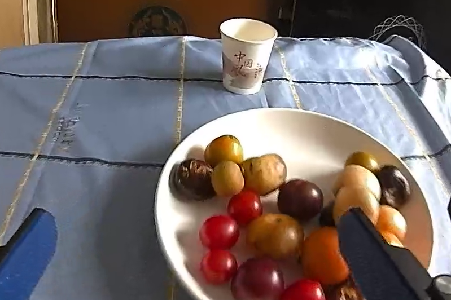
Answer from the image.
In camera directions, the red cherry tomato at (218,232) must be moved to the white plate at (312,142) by 11 cm to the right, 6 cm up and 11 cm forward.
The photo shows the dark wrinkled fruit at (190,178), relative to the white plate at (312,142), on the left.
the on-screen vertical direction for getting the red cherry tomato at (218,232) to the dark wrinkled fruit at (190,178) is up
